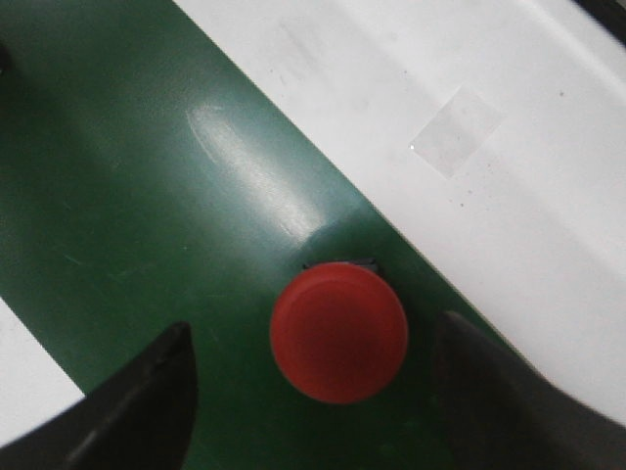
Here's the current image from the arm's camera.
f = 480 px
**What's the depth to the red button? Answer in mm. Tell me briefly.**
That's 131 mm.

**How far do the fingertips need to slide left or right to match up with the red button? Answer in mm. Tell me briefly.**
5 mm to the right, roughly.

